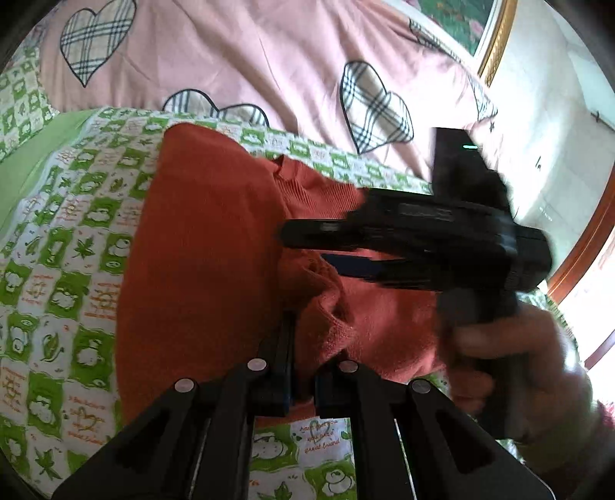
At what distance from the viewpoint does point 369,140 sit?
44.6cm

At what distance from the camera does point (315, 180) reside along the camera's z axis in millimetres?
316

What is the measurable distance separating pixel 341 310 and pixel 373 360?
0.092 metres

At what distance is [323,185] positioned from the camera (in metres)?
0.315

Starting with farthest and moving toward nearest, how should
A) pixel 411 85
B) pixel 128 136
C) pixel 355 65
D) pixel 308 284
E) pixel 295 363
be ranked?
pixel 411 85 > pixel 355 65 > pixel 128 136 > pixel 308 284 > pixel 295 363

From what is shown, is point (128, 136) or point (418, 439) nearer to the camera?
point (418, 439)

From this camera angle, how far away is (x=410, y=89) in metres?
0.375

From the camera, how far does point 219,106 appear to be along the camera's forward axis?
33.3 centimetres

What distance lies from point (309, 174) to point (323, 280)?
0.235 metres

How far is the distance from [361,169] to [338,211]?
18.2 cm

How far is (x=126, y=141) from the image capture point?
237 mm

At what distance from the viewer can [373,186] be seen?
1.321ft

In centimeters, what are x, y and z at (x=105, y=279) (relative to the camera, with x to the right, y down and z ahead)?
(-16.4, 1.7, 14.6)

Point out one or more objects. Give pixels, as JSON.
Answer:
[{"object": "green-and-white patterned sheet", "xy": [65, 246]}, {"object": "rust-orange knit garment", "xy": [200, 246]}]

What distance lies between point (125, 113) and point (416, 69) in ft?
1.890

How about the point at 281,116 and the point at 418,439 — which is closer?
the point at 418,439

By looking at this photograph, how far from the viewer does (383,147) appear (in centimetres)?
46.4

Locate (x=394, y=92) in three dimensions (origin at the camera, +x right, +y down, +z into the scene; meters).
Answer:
(0.186, -0.335, 0.372)
